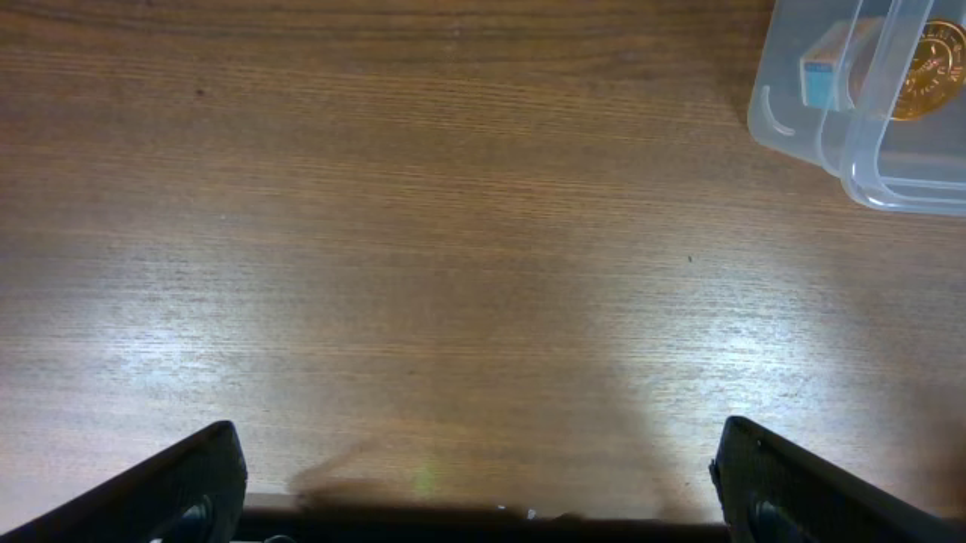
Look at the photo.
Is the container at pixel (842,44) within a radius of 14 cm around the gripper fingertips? no
